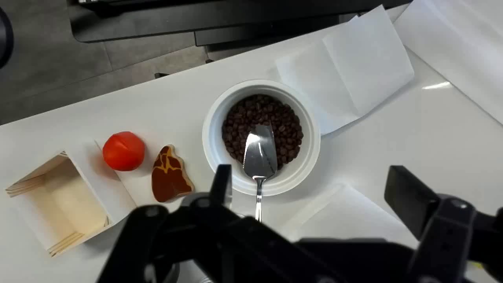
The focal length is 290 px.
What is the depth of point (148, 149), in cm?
45.8
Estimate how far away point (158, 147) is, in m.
0.455
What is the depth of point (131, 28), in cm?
46.6
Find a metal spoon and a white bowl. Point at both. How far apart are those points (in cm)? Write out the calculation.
Metal spoon: pixel (261, 162), depth ≈ 40.2 cm
White bowl: pixel (294, 172), depth ≈ 39.0 cm
Difference in the image plane ≈ 4.6 cm
Depth difference = 40.2 - 39.0 = 1.2 cm
Distance = sqrt(difference in the image plane^2 + depth difference^2) = sqrt(4.6^2 + 1.2^2) = 4.8 cm
